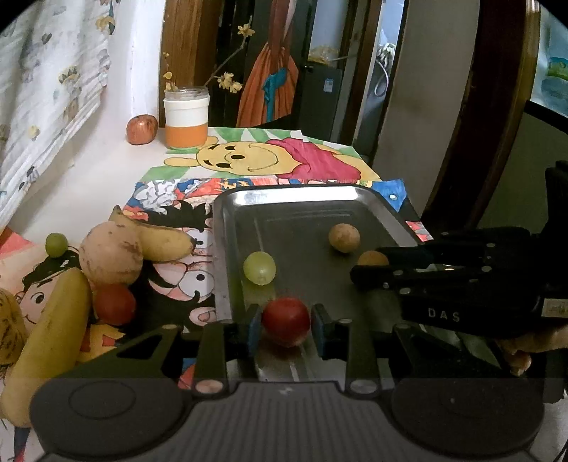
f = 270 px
Question: Taking depth into account, what's the distance between the spot at (399, 237) and the spot at (93, 272)?
Answer: 286mm

Question: Depth estimate for the spot at (367, 139), please.
Answer: 2294mm

Question: Depth of the spot at (250, 76) minus depth of the spot at (153, 361)?
Answer: 693mm

Question: Report the point-to-point distance between the spot at (491, 351) and the spot at (184, 395).
Answer: 223mm

Question: Could you estimate how far the spot at (93, 272) is from the camera?
Answer: 146mm

Question: What's the depth of the spot at (399, 237) in this frame?
Answer: 268mm

Question: Can you tell if the spot at (184, 395) is more than 100mm away from the camera?
Answer: no

